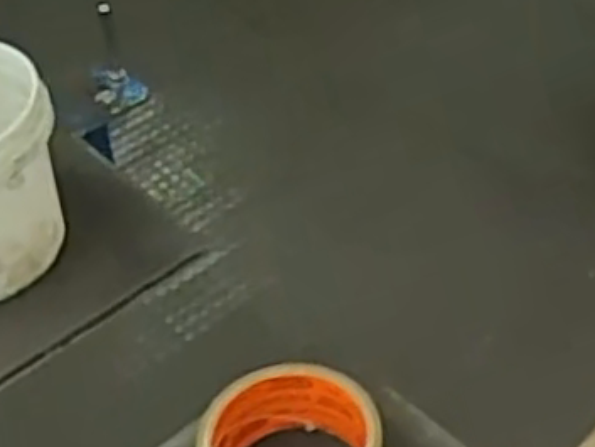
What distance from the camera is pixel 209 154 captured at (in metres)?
1.996

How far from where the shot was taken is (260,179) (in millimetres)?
1957

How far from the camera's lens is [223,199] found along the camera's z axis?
6.122ft

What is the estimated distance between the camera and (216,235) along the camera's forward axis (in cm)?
182.6

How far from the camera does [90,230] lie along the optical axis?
2.231ft

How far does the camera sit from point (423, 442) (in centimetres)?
56.5

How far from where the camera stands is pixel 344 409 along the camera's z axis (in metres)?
0.554

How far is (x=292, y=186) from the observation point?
1986 mm
